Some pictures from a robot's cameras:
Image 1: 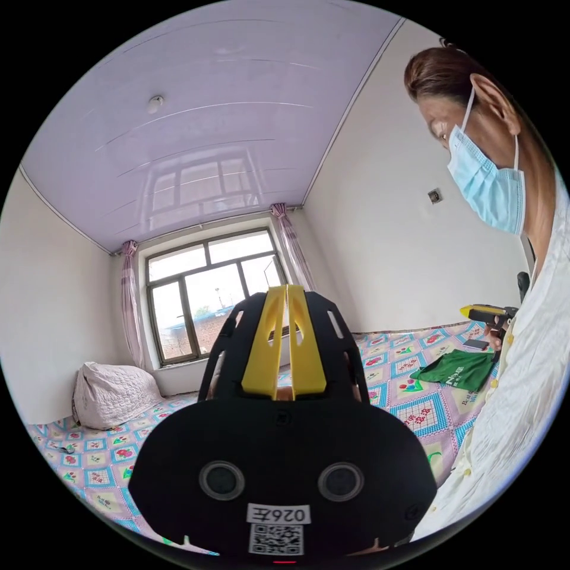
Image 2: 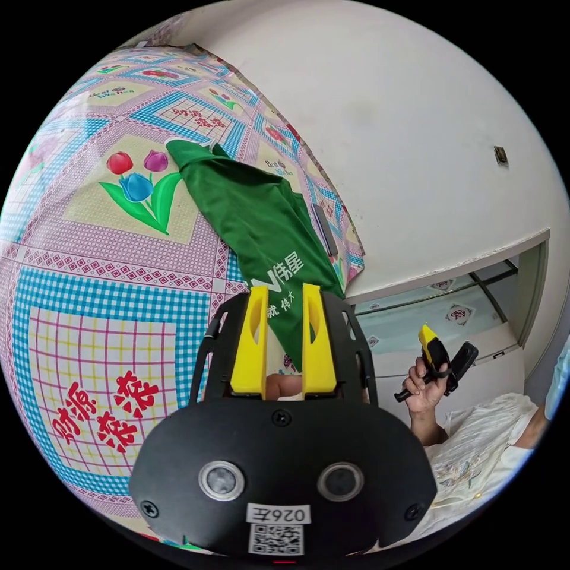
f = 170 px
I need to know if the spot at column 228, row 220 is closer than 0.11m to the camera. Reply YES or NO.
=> NO.
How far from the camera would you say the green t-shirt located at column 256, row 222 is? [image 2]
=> Depth: 0.27m.
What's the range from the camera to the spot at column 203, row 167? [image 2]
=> 0.20m from the camera.
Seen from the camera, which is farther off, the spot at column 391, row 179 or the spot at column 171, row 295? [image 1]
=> The spot at column 171, row 295 is the more distant one.
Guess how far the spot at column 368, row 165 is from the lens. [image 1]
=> Its depth is about 1.36m.
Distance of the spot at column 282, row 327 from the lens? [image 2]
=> Close to 0.26m.
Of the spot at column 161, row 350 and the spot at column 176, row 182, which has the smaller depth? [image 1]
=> That would be the spot at column 176, row 182.
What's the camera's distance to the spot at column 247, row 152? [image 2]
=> Around 0.32m.
